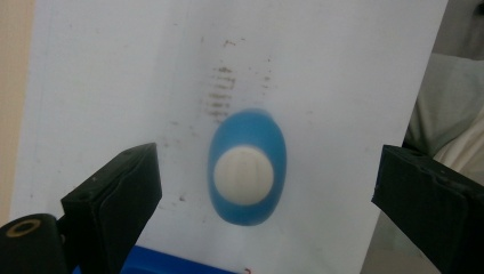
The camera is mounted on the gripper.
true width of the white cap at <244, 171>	1.3 in
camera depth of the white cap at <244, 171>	5.1 in
